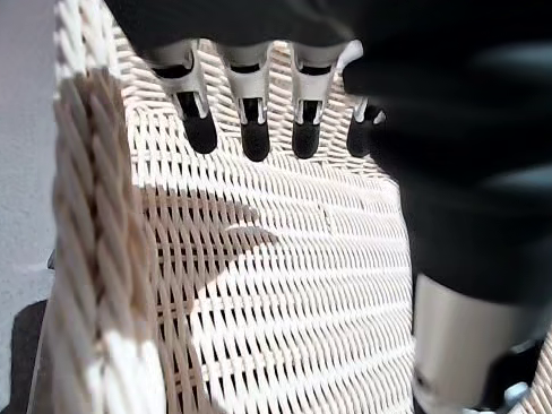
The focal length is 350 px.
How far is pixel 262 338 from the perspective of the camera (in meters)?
0.174

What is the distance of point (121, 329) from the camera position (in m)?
0.081

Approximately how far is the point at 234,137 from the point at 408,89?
0.206m

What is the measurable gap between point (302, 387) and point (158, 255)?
0.099m

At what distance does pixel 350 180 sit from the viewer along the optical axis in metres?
0.306

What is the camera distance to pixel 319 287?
0.217 metres

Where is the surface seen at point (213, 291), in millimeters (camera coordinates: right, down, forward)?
(-32, 43, 173)

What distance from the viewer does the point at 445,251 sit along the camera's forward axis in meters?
0.061

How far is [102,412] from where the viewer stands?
0.233 ft

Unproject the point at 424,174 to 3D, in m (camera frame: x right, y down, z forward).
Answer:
(0.023, -0.005, 0.056)

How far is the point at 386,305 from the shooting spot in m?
0.243

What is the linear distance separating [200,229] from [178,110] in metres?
0.074

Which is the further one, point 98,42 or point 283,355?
point 283,355

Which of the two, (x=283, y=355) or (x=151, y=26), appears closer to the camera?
(x=151, y=26)

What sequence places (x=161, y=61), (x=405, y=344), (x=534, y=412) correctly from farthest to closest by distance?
(x=534, y=412)
(x=405, y=344)
(x=161, y=61)

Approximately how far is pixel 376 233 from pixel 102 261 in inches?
9.14

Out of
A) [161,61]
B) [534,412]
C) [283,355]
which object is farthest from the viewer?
[534,412]

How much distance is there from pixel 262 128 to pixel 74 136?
0.250ft

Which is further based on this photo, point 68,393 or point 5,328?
point 5,328

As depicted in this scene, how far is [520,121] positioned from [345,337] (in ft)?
0.600

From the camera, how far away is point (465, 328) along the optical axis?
0.064 m

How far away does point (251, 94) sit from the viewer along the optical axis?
135mm

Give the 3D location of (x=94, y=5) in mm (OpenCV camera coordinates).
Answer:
(-69, -76, 142)
